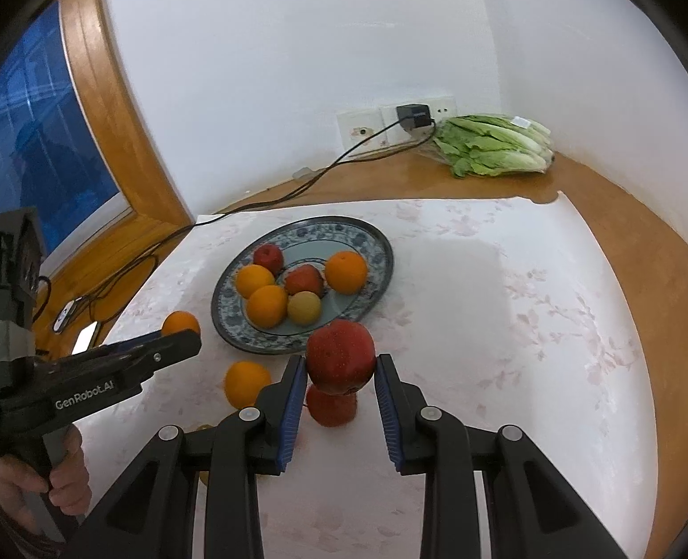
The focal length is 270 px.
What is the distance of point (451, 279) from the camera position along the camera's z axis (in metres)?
0.220

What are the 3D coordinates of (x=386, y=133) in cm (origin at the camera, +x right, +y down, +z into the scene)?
(8.4, -29.0, 48.4)

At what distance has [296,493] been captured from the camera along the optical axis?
0.125m

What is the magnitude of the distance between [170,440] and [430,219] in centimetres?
29.8

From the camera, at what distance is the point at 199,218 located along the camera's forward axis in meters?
0.462

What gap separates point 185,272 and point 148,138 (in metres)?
0.277

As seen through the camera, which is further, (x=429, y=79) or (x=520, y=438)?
(x=429, y=79)

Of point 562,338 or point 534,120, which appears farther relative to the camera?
point 534,120

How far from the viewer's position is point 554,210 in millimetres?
253

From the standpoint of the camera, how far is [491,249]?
9.18 inches

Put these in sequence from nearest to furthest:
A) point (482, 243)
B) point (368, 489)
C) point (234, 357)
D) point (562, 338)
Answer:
point (368, 489)
point (562, 338)
point (234, 357)
point (482, 243)

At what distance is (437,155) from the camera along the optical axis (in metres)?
0.383

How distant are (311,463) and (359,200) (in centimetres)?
32.0

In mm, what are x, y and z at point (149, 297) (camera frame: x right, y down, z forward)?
(-275, 23, 317)

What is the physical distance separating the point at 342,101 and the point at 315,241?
32.1cm

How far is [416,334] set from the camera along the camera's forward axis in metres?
0.191

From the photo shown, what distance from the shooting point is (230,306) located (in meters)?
0.245

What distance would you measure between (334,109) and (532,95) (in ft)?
1.432

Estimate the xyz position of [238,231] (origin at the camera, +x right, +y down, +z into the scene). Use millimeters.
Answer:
(-158, -72, 385)

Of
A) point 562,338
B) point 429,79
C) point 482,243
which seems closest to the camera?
point 562,338

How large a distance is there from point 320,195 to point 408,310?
10.43 inches

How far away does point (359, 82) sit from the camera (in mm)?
416

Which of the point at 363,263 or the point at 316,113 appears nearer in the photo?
the point at 363,263
